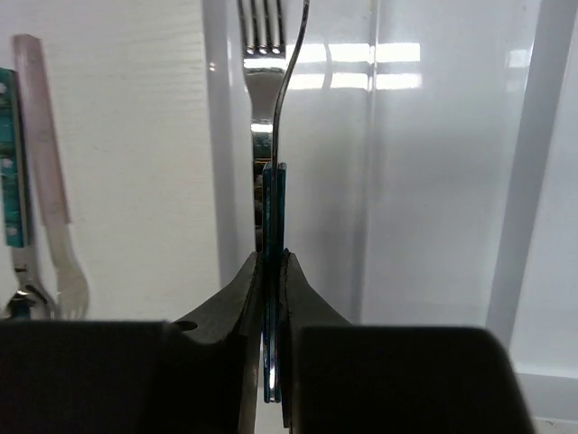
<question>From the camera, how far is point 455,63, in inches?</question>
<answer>The camera is 7.1 in from point 455,63.</answer>
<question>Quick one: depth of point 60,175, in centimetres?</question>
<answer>Approximately 23.4 cm.</answer>
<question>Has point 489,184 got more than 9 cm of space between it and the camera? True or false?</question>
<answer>true</answer>
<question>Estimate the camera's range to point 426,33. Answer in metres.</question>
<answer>0.179 m from the camera.</answer>
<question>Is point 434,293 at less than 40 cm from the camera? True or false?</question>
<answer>true</answer>
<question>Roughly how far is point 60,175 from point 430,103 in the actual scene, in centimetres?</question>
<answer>That's roughly 23.5 cm.</answer>
